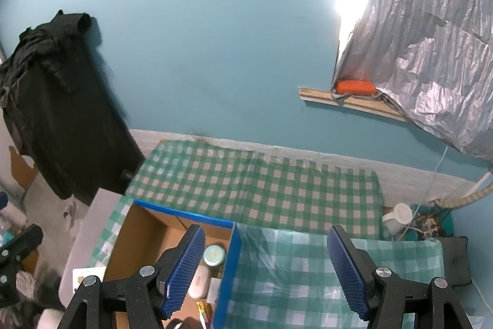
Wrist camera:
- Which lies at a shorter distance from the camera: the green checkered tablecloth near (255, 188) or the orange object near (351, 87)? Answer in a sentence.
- Out of the green checkered tablecloth near (255, 188) and the orange object near (351, 87), closest to the camera is the orange object.
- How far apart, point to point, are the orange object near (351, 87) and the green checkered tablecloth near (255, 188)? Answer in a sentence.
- The orange object near (351, 87) and the green checkered tablecloth near (255, 188) sit about 546 mm from each other.
